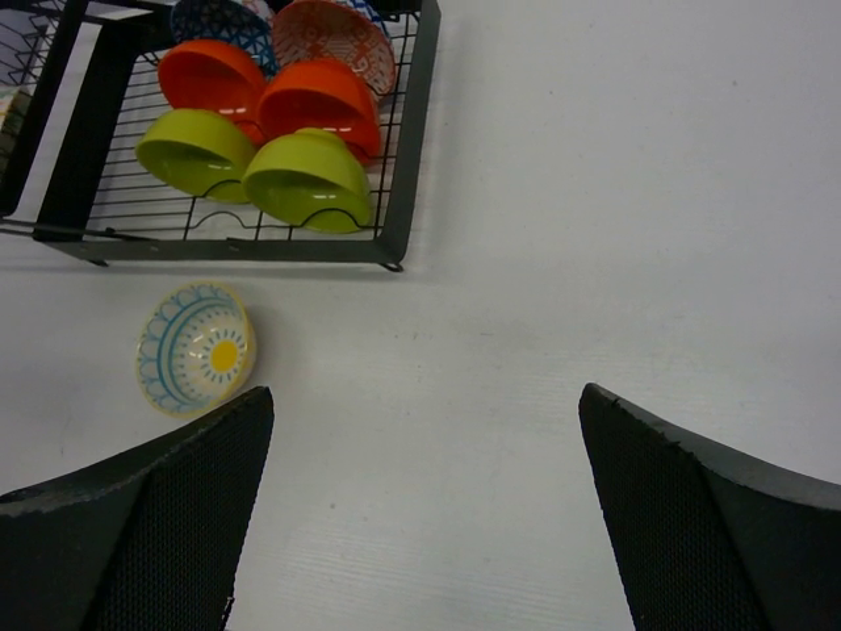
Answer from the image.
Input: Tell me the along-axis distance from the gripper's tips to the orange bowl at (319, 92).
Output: 326mm
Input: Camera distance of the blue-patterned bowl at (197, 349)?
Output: 507mm
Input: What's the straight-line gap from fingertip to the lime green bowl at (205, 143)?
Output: 391mm
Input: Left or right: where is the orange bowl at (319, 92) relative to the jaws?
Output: Left
